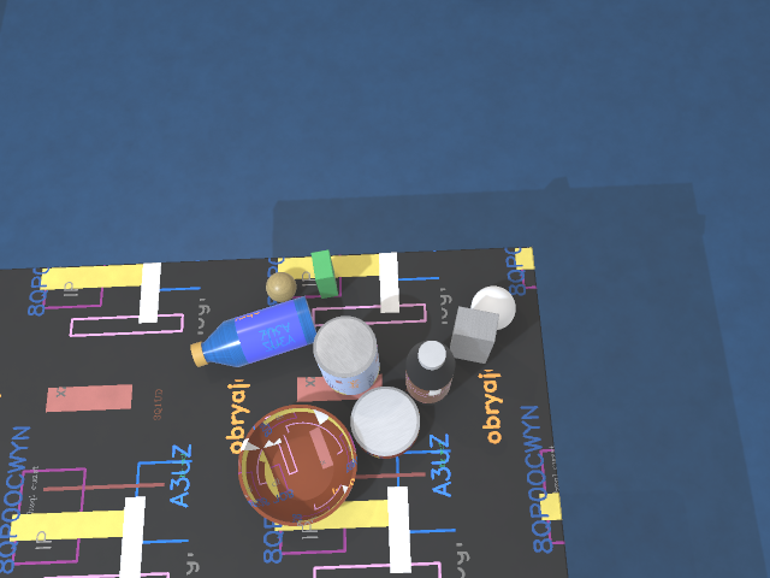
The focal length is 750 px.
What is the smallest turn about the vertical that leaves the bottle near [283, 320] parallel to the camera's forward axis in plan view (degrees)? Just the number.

76

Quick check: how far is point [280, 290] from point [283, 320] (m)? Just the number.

0.055

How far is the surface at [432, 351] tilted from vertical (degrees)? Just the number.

90

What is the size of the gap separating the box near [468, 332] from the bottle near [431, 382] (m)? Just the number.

0.016

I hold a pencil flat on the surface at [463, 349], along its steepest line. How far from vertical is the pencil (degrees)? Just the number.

0

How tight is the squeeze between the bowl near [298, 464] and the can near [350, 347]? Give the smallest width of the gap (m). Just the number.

0.033

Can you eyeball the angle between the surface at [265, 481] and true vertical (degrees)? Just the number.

43

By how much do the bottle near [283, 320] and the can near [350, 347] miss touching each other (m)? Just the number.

0.011

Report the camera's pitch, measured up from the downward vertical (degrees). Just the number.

19

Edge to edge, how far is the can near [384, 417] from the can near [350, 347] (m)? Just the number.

0.007

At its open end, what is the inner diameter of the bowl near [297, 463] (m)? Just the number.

0.132

